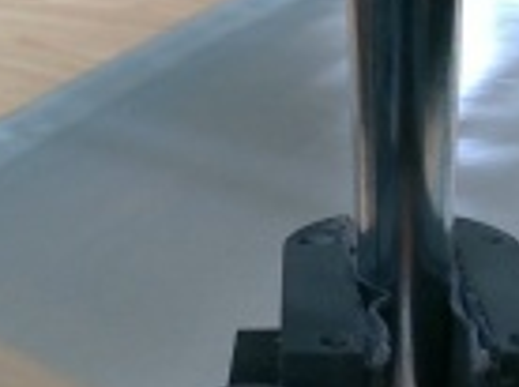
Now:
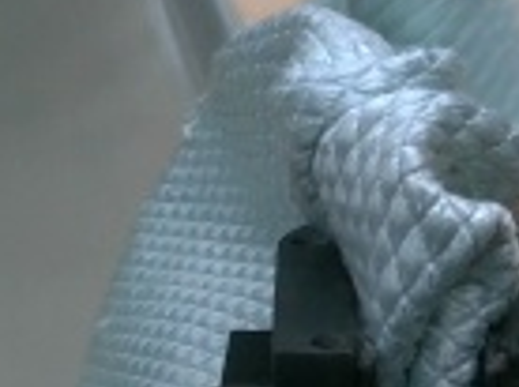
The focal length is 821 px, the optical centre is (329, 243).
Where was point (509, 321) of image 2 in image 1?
on the gripper
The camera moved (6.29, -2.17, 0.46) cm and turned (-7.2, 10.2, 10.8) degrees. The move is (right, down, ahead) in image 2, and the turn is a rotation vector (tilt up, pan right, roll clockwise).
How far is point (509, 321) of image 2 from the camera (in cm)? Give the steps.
Same point in image 1: it moves with the camera, so can't triangulate
Estimated depth ≈ 8.1 cm
